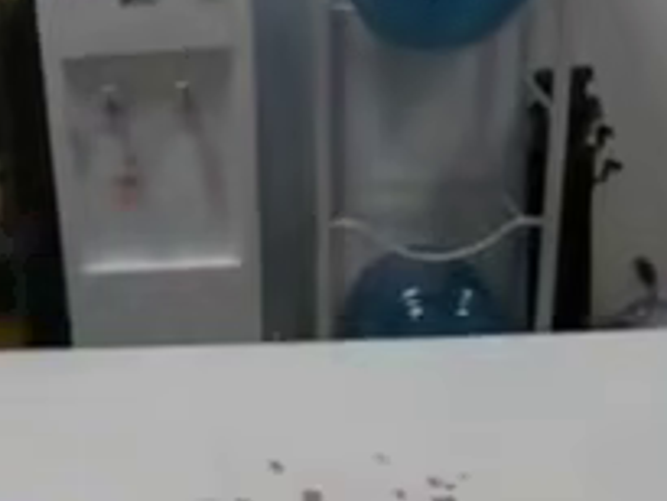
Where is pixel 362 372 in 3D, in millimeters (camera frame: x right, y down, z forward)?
(13, 64, 564)

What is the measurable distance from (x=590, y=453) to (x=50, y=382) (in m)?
0.268

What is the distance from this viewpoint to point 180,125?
1.538m

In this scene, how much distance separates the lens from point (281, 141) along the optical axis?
1896 mm

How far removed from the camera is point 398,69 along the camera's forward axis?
190.3 centimetres

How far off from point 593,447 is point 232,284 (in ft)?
3.797

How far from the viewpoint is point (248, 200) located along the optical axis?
158.5cm

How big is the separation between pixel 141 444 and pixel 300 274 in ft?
4.912

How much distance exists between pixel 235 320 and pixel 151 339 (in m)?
0.136

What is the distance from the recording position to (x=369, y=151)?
6.405ft

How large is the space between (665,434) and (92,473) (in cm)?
25.9

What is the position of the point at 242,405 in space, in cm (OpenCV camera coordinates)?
(-4.7, 7.7, 52.9)

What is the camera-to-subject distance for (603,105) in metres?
1.939

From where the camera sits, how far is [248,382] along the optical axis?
551 millimetres

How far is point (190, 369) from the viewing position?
0.566 m

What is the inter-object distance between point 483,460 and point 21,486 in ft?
0.679

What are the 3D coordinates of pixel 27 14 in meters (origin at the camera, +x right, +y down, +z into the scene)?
(-0.509, -0.392, 1.725)

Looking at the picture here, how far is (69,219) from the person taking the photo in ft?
5.137
